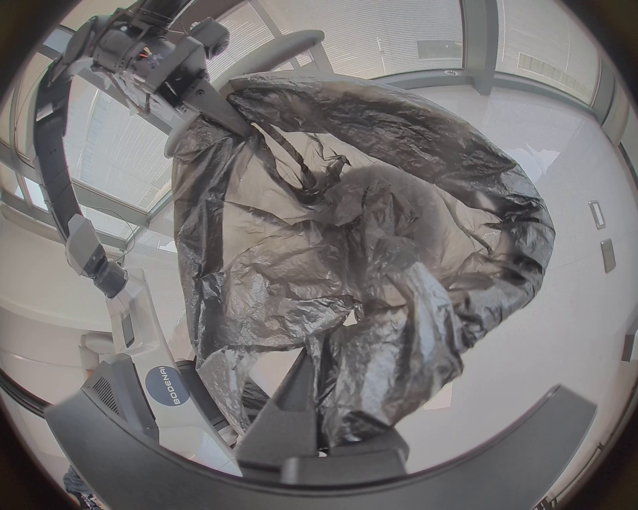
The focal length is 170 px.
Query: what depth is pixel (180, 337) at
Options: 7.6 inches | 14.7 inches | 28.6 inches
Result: 14.7 inches
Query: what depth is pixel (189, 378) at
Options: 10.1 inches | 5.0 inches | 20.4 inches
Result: 10.1 inches
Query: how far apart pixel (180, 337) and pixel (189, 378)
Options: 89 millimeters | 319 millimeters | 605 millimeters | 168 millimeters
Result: 168 millimeters
